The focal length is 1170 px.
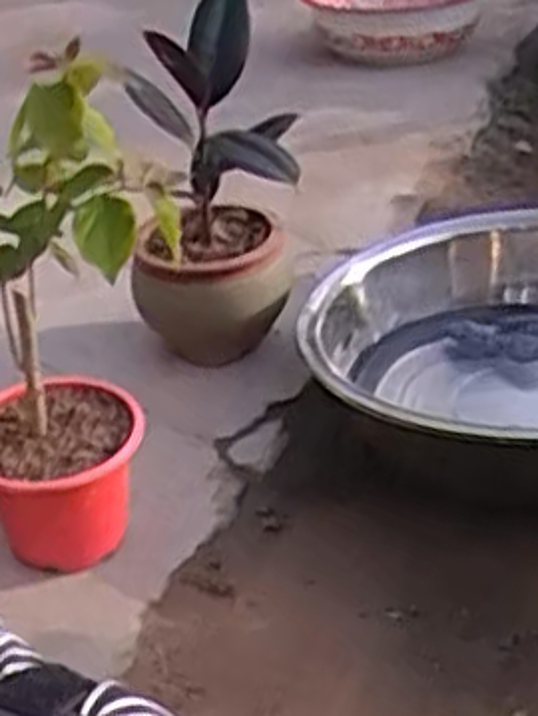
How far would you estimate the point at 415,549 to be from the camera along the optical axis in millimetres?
1060

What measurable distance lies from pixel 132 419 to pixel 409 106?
98.1 cm

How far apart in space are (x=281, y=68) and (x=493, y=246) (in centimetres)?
88.2

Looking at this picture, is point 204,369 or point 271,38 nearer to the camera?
point 204,369

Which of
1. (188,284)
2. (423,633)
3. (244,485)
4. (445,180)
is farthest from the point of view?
(445,180)

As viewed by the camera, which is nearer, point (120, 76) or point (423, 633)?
point (423, 633)

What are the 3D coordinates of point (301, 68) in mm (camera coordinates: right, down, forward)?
(48, -467, 2036)

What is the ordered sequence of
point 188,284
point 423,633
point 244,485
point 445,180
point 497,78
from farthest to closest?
point 497,78 > point 445,180 > point 188,284 > point 244,485 > point 423,633

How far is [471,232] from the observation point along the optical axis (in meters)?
1.32

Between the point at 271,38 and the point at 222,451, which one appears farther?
the point at 271,38

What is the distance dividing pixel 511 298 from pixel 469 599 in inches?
15.50

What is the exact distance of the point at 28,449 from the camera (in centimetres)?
99.6

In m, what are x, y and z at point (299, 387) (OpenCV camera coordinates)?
(0.031, 0.032, 1.237)

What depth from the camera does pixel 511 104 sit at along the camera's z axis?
184.8 centimetres

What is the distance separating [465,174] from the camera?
171.3 centimetres

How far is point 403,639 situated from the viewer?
979 millimetres

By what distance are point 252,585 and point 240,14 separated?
1.846 ft

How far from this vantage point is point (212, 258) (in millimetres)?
1266

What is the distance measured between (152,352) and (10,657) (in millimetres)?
1059

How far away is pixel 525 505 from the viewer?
112.1 cm

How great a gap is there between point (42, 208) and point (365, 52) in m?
1.17

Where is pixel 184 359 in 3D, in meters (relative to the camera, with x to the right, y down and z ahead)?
(-0.095, 0.003, 1.313)

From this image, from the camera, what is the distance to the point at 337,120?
75.53 inches
